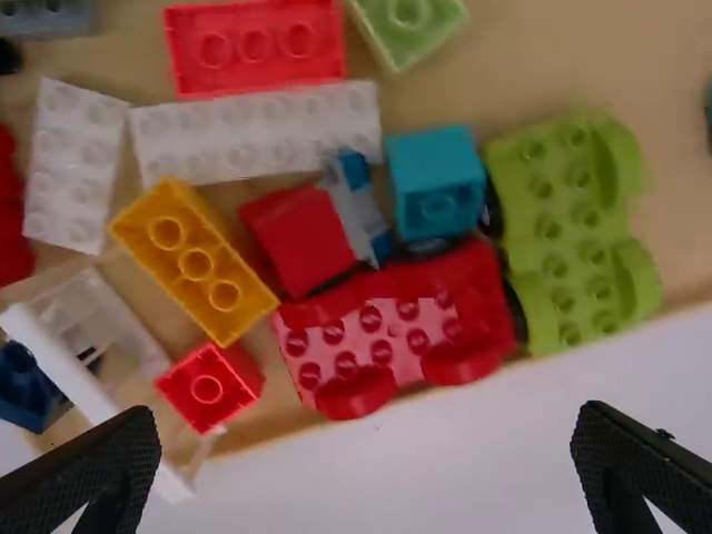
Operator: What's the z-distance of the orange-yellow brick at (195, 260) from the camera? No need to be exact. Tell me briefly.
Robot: In camera coordinates, the orange-yellow brick at (195, 260) has a depth of 17 cm.
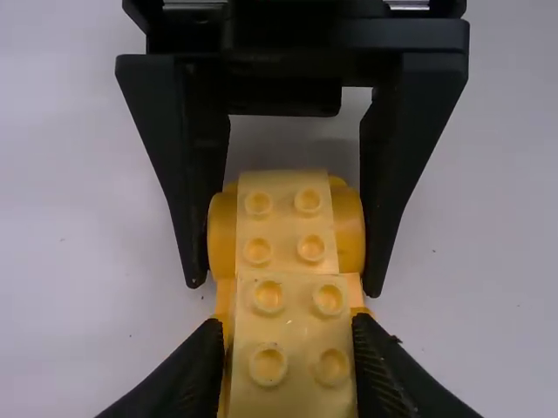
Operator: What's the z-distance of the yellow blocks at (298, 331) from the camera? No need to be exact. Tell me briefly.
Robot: In camera coordinates, the yellow blocks at (298, 331) has a depth of 9 cm.
